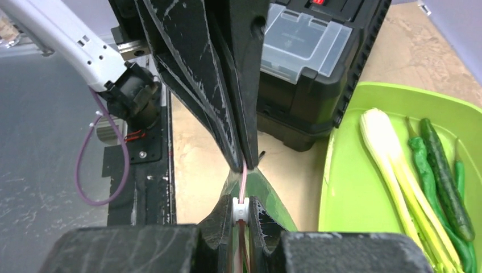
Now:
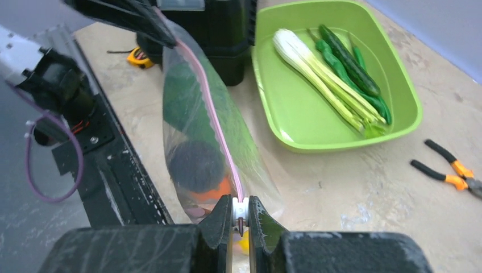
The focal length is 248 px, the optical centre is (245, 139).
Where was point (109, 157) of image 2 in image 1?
[149, 177]
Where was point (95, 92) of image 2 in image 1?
[162, 103]
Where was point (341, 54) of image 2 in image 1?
[437, 165]
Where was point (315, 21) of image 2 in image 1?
[419, 111]
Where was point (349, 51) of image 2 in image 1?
[450, 165]
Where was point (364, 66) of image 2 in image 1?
[462, 191]
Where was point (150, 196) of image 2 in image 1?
hidden
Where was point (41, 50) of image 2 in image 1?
[126, 64]
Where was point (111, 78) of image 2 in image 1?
hidden
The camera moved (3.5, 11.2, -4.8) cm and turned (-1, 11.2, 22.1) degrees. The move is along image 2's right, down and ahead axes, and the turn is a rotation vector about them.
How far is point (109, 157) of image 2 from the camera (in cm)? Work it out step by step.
In image 1: (149, 177)
Lens distortion: small
Corrected for the turn = (149, 177) rotated by (1, -11.2, -22.1) degrees = (113, 222)
Disparity in y = 222 - 157 = 65 px
Pixels from centre = 222 - 139 = 83 px
Depth = (focal length × move down - pixels from centre × move ahead) / disparity = (248 × 11.2 - 83 × (-4.8)) / 65 = (2777.6 - (-398.4)) / 65 = 3176 / 65 = 48.9 cm
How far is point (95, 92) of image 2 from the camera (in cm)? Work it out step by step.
In image 1: (162, 103)
Lens distortion: small
Corrected for the turn = (162, 103) rotated by (1, -11.2, -22.1) degrees = (95, 142)
Disparity in y = 142 - 92 = 50 px
Pixels from centre = 142 - 139 = 3 px
Depth = (focal length × move down - pixels from centre × move ahead) / disparity = (248 × 11.2 - 3 × (-4.8)) / 50 = (2777.6 - (-14.4)) / 50 = 2792 / 50 = 55.8 cm
